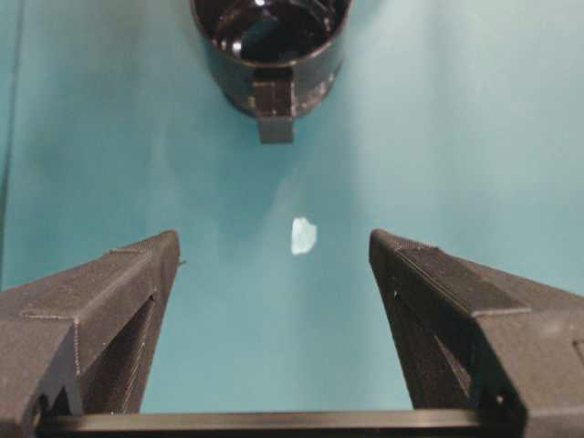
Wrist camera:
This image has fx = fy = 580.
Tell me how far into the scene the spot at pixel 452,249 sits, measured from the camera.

Approximately 28.7 cm

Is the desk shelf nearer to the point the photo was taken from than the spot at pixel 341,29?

Not in view

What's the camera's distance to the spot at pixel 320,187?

Approximately 29.8 cm

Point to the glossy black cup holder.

271,41

